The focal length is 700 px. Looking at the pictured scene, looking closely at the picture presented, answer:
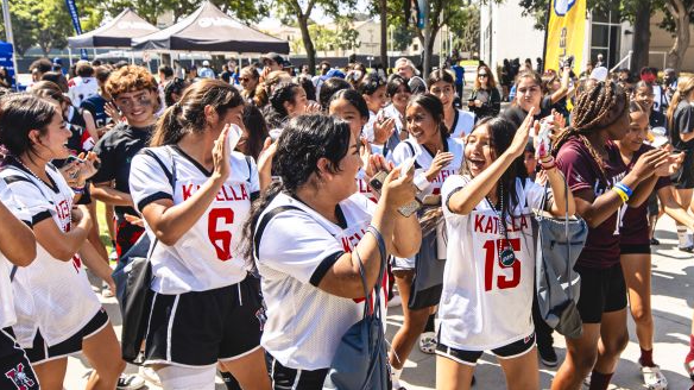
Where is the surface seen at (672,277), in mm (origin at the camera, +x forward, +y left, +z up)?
(6943, -3349, -851)

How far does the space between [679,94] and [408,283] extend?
14.4 ft

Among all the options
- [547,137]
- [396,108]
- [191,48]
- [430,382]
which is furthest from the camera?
[191,48]

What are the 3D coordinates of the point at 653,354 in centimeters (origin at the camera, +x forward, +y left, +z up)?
(488, -221, -116)

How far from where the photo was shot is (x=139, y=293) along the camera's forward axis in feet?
10.8

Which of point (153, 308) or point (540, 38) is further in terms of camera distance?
point (540, 38)

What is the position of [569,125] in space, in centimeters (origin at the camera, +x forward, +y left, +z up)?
(392, -128, 40)

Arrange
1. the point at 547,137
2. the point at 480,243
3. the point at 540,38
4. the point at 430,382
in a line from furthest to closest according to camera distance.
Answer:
the point at 540,38
the point at 430,382
the point at 547,137
the point at 480,243

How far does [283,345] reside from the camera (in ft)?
8.55

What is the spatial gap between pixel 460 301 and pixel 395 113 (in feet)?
10.4

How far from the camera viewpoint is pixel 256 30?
19.0 m

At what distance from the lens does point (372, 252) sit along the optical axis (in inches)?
92.0

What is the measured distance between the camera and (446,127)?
218 inches

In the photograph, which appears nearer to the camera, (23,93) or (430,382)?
(23,93)

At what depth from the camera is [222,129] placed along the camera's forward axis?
350 centimetres

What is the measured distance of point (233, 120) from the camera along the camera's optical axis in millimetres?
3576

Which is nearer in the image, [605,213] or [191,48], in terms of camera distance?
[605,213]

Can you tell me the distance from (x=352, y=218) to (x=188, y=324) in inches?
38.3

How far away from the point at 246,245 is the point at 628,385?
3.12 meters

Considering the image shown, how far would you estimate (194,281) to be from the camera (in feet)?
10.7

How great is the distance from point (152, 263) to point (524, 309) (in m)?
1.73

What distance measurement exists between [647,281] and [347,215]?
2.63m

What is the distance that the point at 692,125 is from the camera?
7.23 m
